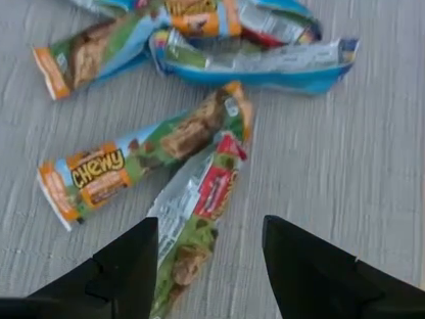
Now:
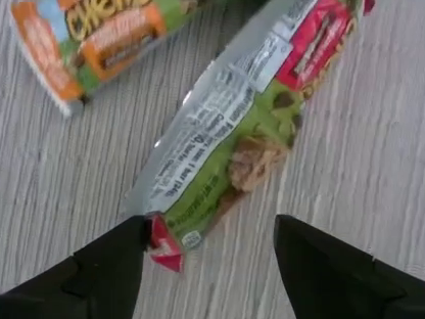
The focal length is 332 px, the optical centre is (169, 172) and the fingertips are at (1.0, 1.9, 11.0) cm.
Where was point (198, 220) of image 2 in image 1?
[158, 309]
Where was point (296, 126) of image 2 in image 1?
[214, 236]
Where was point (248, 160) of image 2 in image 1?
[185, 264]
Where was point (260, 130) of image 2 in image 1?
[191, 241]
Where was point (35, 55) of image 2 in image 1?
[50, 193]
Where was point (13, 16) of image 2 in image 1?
[39, 171]
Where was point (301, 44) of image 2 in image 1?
[205, 193]
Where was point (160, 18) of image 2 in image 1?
[128, 177]
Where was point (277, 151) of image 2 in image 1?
[203, 255]
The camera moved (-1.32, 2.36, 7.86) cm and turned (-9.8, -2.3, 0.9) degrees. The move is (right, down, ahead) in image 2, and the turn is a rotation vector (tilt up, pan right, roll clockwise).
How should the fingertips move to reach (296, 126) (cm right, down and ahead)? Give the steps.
In image 1: (214, 236)
Lens distortion: small
With the camera's turn undone = (214, 236) rotated by (9.8, 2.3, -0.9) degrees = (227, 178)
Parallax in x = 227 - 296 = -69 px
Pixels from centre = 227 - 169 = 58 px
Depth = (focal length · move right - pixels from centre · move ahead) / parallax = (332 · (-1.32) - 58 · 7.86) / (-69) = (-438.24 - 455.88) / (-69) = -894.12 / (-69) = 13.0 cm
Right of the camera = (x - centre x) · depth / focal length = (296 - 169) · 13.0 / 332 = 5.0 cm
Down from the camera = (y - centre y) · depth / focal length = (126 - 172) · 13.0 / 332 = -1.8 cm
Offset = (right, down, depth) - fingertips = (5.0, -1.8, 13.0) - (1.0, 1.9, 11.0) = (4.0, -3.7, 2.0) cm
Between the fingers? no
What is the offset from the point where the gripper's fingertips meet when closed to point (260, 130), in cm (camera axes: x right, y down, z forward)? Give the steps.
In image 1: (191, 241)
Lens distortion: small
With the camera's turn undone = (191, 241) rotated by (9.8, 2.3, -0.9) degrees = (204, 183)
Parallax in x = 204 - 260 = -56 px
Pixels from centre = 204 - 169 = 35 px
Depth = (focal length · move right - pixels from centre · move ahead) / parallax = (332 · (-1.32) - 35 · 7.86) / (-56) = (-438.24 - 275.1) / (-56) = -713.34 / (-56) = 12.7 cm
Right of the camera = (x - centre x) · depth / focal length = (260 - 169) · 12.7 / 332 = 3.5 cm
Down from the camera = (y - centre y) · depth / focal length = (130 - 172) · 12.7 / 332 = -1.6 cm
Offset = (right, down, depth) - fingertips = (3.5, -1.6, 12.7) - (1.0, 1.9, 11.0) = (2.5, -3.5, 1.7) cm
Between the fingers? no
